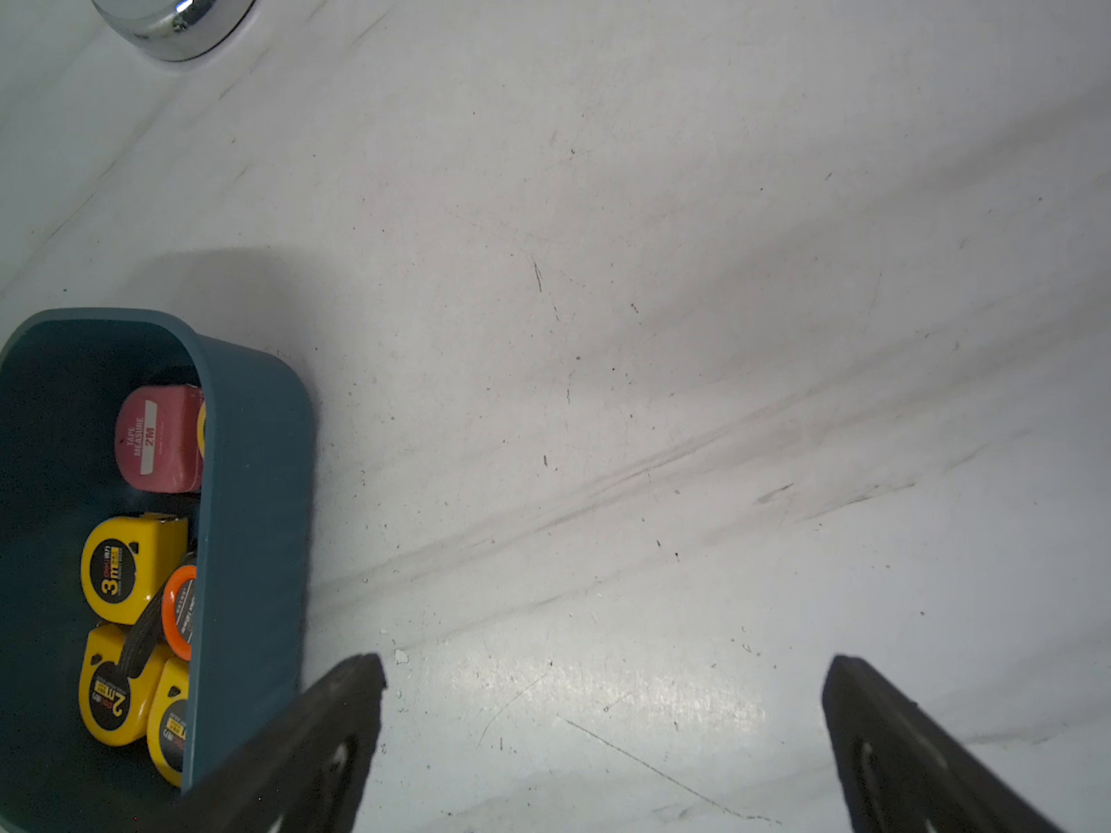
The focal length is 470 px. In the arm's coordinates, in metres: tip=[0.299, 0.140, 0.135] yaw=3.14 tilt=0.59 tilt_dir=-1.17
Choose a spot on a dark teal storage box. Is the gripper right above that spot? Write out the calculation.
Dark teal storage box: pixel (49, 779)
Spot straight below the gripper: (673, 558)
Offset right in the picture ~ -0.345 m
Offset up in the picture ~ -0.130 m
Picture right, in the arm's axes = (cos(yaw), sin(yaw)) = (cos(3.14), sin(3.14)) = (-1.000, 0.002)
Picture up, in the arm's axes = (-sin(yaw), cos(yaw)) = (-0.002, -1.000)
Move = offset right * picture right + offset up * picture up = -0.345 * (-1.000, 0.002) + (-0.130) * (-0.002, -1.000) = (0.345, 0.129) m
New position = tip + move = (0.299, 0.140) + (0.345, 0.129) = (0.644, 0.269) m
Length of the move = sqrt(0.345**2 + 0.129**2) = 0.368 m
Lined up (within 0.02 m)? 0.368 >= 0.02, so no
